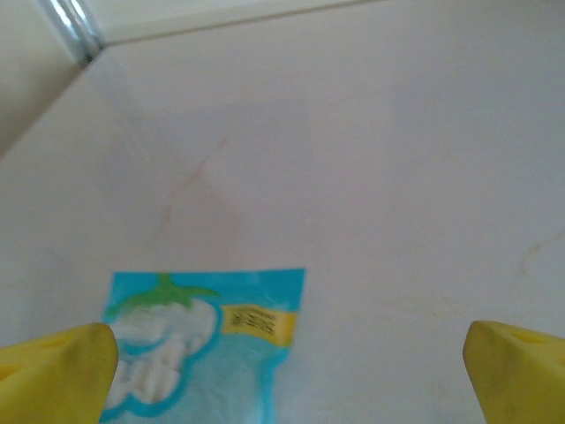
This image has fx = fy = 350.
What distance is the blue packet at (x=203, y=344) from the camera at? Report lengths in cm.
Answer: 12.9 cm.
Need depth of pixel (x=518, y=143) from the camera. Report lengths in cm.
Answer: 19.3 cm.
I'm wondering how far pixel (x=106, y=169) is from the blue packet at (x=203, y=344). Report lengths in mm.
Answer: 177 mm.
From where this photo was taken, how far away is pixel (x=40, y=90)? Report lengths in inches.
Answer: 15.5 in.
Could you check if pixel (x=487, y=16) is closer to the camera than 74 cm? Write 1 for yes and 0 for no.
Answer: 1
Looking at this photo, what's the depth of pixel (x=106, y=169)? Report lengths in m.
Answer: 0.251 m.
